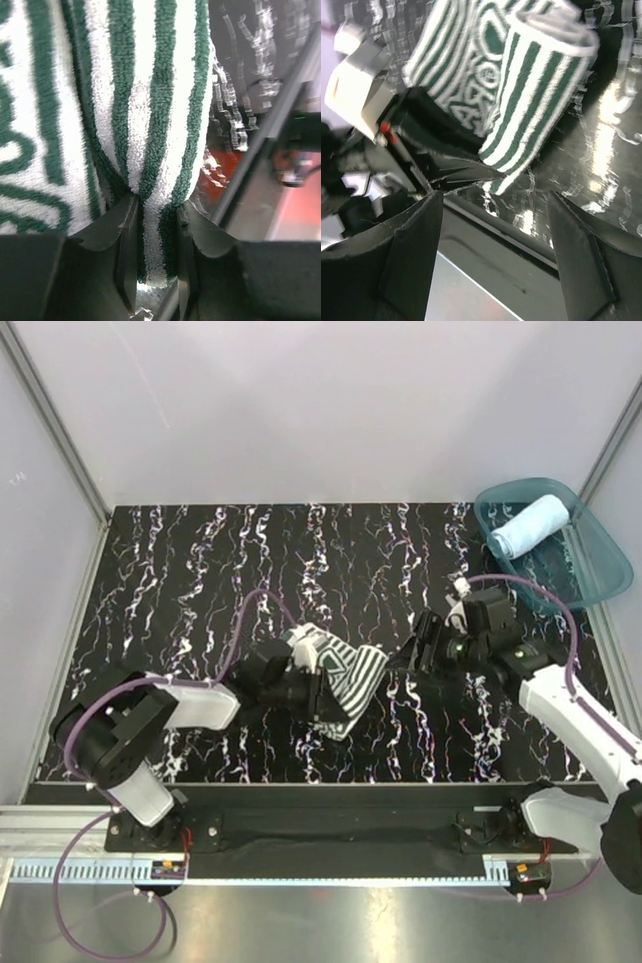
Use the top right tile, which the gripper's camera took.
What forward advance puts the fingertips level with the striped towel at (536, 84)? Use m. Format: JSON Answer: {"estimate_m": 0.096}
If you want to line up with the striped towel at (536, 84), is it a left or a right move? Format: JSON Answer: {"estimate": "right"}
